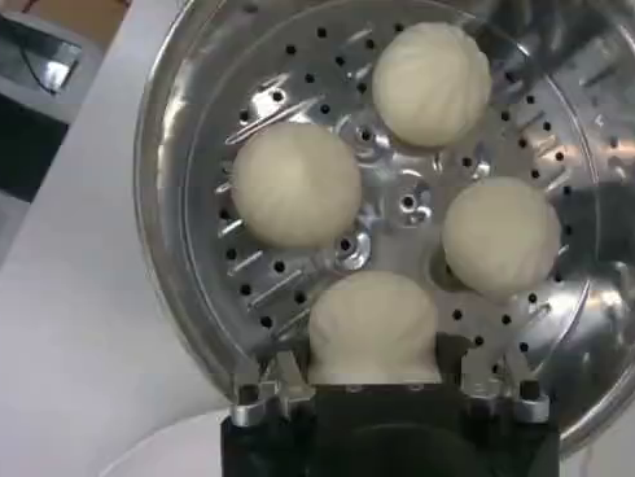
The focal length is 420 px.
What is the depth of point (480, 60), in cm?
24.5
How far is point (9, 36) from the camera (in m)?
0.875
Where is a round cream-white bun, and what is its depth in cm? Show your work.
Position in the image: (297, 186)
Opposite edges: (232, 185), (360, 185)
Size in pixels = 360 - 232 = 128 px
Real size ≈ 7.1 cm
Depth = focal length · real size / size in pixels = 420 · 7.1 / 128 = 23.3 cm
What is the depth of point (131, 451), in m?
0.348
